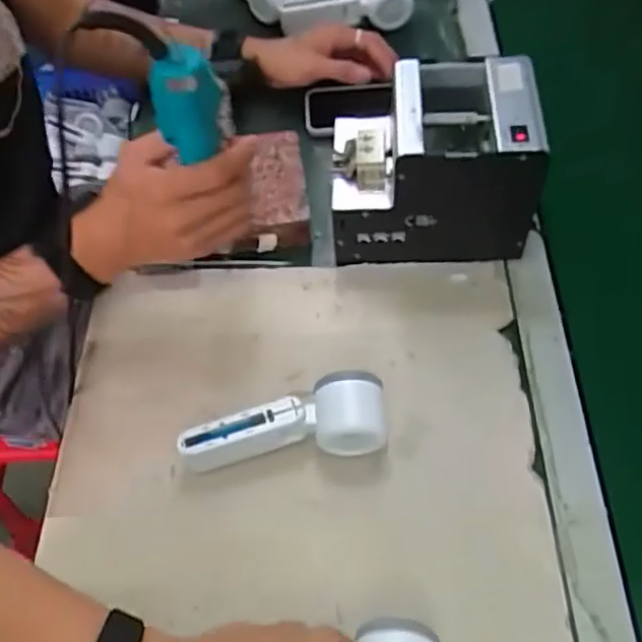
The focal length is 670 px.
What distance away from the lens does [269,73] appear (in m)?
0.75

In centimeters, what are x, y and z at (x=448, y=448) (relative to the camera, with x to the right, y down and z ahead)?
(10.5, 10.5, 55.0)

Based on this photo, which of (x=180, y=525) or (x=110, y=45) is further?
(x=110, y=45)

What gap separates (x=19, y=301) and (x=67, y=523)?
0.18 m

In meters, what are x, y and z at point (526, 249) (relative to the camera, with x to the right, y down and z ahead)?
(0.200, -0.070, 0.647)

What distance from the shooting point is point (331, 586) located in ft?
1.63

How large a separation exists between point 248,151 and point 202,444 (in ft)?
0.75

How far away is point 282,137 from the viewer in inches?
27.10

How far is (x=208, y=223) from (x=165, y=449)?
0.19 m

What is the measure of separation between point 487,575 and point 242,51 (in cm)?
59.4

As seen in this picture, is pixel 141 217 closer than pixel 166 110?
No

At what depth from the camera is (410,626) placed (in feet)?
1.43

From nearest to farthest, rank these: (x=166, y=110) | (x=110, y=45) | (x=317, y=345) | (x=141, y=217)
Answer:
1. (x=166, y=110)
2. (x=141, y=217)
3. (x=317, y=345)
4. (x=110, y=45)

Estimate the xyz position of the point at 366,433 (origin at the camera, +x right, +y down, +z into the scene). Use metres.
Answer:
(0.035, 0.088, 0.522)

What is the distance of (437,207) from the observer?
1.896ft

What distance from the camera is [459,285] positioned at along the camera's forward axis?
63.4 cm

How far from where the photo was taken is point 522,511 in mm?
510

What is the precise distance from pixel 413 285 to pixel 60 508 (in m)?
0.37

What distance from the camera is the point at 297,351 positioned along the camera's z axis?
60.9cm

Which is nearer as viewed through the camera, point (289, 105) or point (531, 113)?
point (531, 113)

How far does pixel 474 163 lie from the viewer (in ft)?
1.75

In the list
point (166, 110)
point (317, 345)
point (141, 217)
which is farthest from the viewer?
point (317, 345)

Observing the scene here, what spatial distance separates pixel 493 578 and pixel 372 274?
0.964 feet
